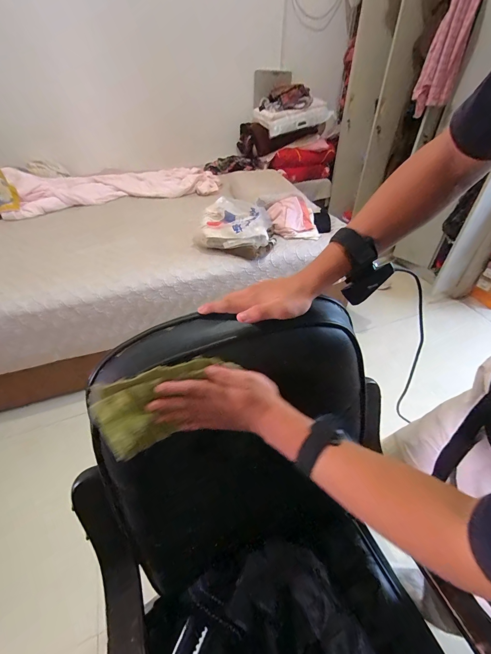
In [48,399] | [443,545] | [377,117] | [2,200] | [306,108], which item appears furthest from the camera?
[306,108]

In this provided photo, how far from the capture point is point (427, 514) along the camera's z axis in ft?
0.882

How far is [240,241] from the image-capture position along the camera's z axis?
1279mm

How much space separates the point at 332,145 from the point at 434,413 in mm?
2489

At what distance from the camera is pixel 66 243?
1562 millimetres

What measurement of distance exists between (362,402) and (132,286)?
97.7cm

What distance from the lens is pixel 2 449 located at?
125.3 centimetres

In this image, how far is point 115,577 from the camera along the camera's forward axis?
0.491 m

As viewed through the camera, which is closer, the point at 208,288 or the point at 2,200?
the point at 208,288

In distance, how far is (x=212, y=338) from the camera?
37.0 cm

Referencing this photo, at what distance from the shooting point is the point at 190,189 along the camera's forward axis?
1966 millimetres

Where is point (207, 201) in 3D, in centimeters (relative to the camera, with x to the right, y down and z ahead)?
(-25.8, -85.5, 196.1)

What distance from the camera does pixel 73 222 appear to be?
1.671 m

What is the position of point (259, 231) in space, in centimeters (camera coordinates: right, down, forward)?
(6.0, -42.2, 126.9)

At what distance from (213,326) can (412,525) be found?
29.5 cm

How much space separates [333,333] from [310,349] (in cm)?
4.2

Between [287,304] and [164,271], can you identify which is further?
[164,271]

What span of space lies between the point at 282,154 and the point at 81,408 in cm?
222.4

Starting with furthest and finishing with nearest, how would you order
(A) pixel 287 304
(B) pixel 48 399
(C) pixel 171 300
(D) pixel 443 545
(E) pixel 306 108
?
1. (E) pixel 306 108
2. (B) pixel 48 399
3. (C) pixel 171 300
4. (A) pixel 287 304
5. (D) pixel 443 545

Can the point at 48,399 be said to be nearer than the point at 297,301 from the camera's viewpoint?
No

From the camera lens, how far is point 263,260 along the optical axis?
4.278ft

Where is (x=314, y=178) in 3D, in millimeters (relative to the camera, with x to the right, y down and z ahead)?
(590, -1274, 2468)

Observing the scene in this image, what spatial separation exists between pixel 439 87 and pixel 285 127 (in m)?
0.992
